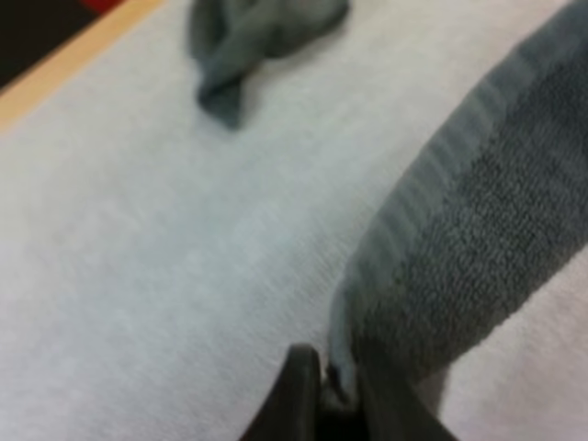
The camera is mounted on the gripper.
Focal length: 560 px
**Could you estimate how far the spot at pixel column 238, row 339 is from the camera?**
45.3 centimeters, roughly.

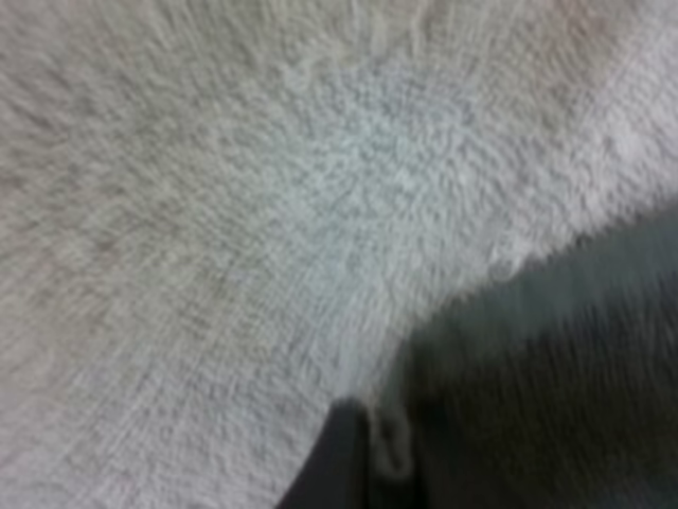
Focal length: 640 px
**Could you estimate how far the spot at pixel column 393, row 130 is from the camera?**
11.6 centimeters, roughly.

